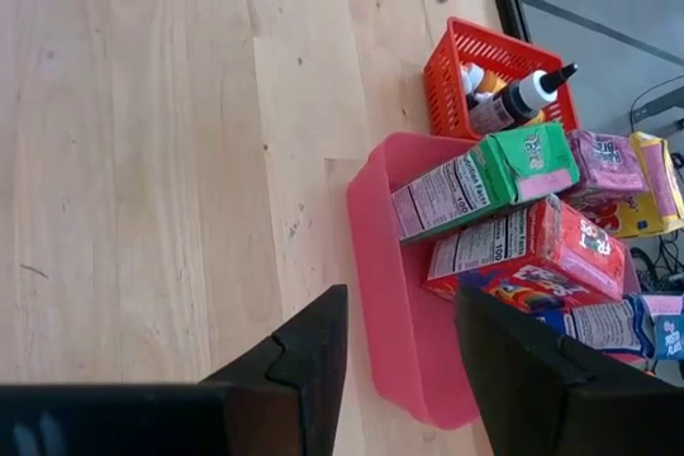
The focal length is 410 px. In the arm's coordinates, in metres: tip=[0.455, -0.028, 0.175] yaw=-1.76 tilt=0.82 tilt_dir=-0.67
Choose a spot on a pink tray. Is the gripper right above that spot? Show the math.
Pink tray: pixel (416, 362)
Spot straight below the gripper: (253, 345)
Error right in the image ~ 0.080 m
Error up in the image ~ -0.011 m
Image right, in the arm's axes = (cos(yaw), sin(yaw)) = (cos(-1.76), sin(-1.76)) = (-0.188, -0.982)
Image up, in the arm's axes = (-sin(yaw), cos(yaw)) = (0.982, -0.188)
Move = error right * image right + error up * image up = 0.080 * (-0.188, -0.982) + (-0.011) * (0.982, -0.188) = (-0.026, -0.076) m
Goal = tip + move = (0.455, -0.028) + (-0.026, -0.076) = (0.429, -0.104) m
Length of the move = sqrt((-0.026)**2 + (-0.076)**2) = 0.080 m
Lined up (within 0.02 m)? 0.080 >= 0.02, so no
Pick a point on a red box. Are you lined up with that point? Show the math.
Red box: pixel (537, 255)
Spot straight below the gripper: (253, 345)
Error right in the image ~ 0.131 m
Error up in the image ~ 0.046 m
Image right, in the arm's axes = (cos(yaw), sin(yaw)) = (cos(-1.76), sin(-1.76)) = (-0.188, -0.982)
Image up, in the arm's axes = (-sin(yaw), cos(yaw)) = (0.982, -0.188)
Move = error right * image right + error up * image up = 0.131 * (-0.188, -0.982) + 0.046 * (0.982, -0.188) = (0.021, -0.137) m
Goal = tip + move = (0.455, -0.028) + (0.021, -0.137) = (0.476, -0.165) m
Length of the move = sqrt(0.021**2 + (-0.137)**2) = 0.139 m
Lined up (within 0.02 m)? 0.139 >= 0.02, so no
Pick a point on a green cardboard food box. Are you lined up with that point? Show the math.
Green cardboard food box: pixel (517, 169)
Spot straight below the gripper: (253, 345)
Error right in the image ~ 0.114 m
Error up in the image ~ 0.093 m
Image right, in the arm's axes = (cos(yaw), sin(yaw)) = (cos(-1.76), sin(-1.76)) = (-0.188, -0.982)
Image up, in the arm's axes = (-sin(yaw), cos(yaw)) = (0.982, -0.188)
Move = error right * image right + error up * image up = 0.114 * (-0.188, -0.982) + 0.093 * (0.982, -0.188) = (0.070, -0.129) m
Goal = tip + move = (0.455, -0.028) + (0.070, -0.129) = (0.525, -0.157) m
Length of the move = sqrt(0.070**2 + (-0.129)**2) = 0.147 m
Lined up (within 0.02 m)? 0.147 >= 0.02, so no
